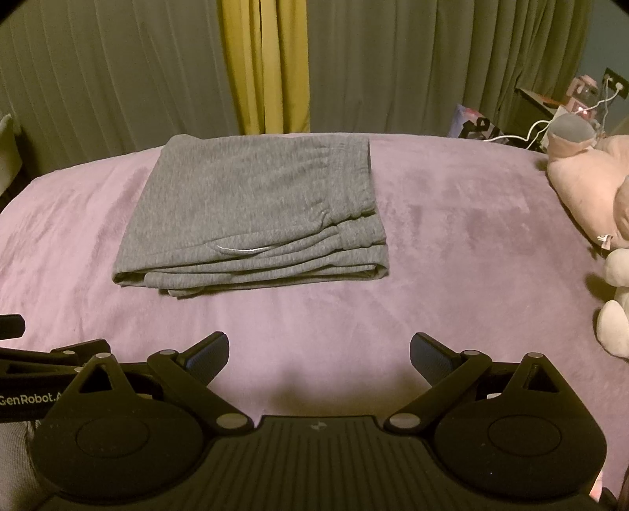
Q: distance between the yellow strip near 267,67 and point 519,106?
around 1.232 metres

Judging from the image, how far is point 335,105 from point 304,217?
around 1.058 metres

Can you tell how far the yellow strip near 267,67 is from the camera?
around 0.920 metres

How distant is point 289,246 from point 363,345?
around 0.127 metres

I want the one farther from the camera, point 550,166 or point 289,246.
point 550,166

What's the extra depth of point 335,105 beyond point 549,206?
around 0.683 metres

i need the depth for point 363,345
around 0.287 metres

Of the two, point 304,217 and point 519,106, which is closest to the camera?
point 304,217

